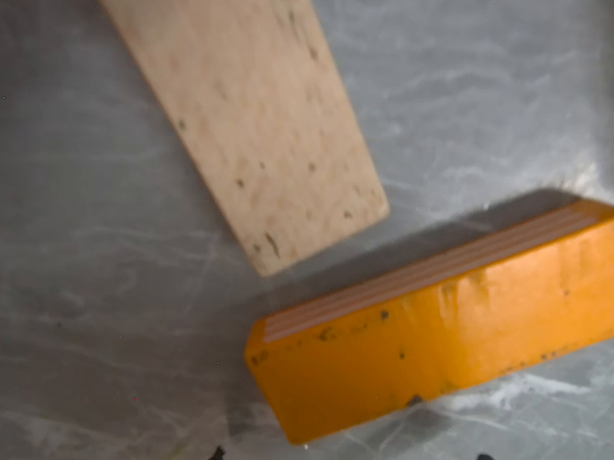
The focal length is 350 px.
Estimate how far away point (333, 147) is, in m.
0.062
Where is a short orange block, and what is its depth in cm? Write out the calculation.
Position in the image: (529, 293)
Edge pixels: (427, 259), (474, 384)
Size in the image = sqrt((474 - 427)^2 + (384 - 259)^2) = 134 px
Physical size: about 3.1 cm
Distance = focal length * physical size / size in the image = 350 * 3.1 / 134 = 8.1 cm
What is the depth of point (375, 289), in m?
0.082
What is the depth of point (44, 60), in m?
0.066
